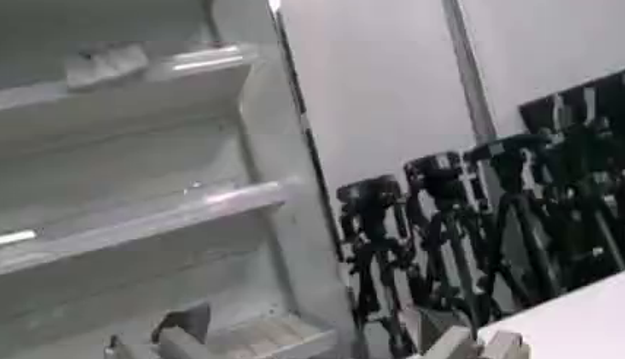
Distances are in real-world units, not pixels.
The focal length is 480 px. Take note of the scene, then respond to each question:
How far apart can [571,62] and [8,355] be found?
246.7 cm

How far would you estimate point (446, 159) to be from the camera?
149.2 centimetres

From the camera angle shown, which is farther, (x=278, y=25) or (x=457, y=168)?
(x=457, y=168)

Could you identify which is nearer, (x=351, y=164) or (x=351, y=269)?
(x=351, y=269)

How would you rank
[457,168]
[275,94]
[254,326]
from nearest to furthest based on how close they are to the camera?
[275,94], [254,326], [457,168]

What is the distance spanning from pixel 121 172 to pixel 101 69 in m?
0.44

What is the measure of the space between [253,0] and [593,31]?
1917 mm

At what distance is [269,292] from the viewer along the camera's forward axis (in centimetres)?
144.0

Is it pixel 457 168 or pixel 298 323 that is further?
pixel 457 168

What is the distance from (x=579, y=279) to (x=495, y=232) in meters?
0.28

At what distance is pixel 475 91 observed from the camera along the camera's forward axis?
6.760 ft

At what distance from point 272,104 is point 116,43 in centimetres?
57.7

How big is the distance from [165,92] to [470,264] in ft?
3.55

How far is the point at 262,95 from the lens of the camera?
1244mm

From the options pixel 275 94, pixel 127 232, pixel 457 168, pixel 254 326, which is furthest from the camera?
pixel 457 168

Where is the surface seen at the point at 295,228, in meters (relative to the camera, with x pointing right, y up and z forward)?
(-0.046, -0.128, 1.252)

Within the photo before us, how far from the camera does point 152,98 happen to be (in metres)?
1.19

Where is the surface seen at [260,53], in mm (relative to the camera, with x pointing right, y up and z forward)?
(-127, 303, 1167)

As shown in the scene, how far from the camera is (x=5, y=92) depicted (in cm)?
97.0

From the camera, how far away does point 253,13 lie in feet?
3.80

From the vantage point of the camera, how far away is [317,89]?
1802 millimetres

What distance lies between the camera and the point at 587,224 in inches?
64.29

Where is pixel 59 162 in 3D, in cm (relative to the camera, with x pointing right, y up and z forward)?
(-71.6, 4.8, 131.2)
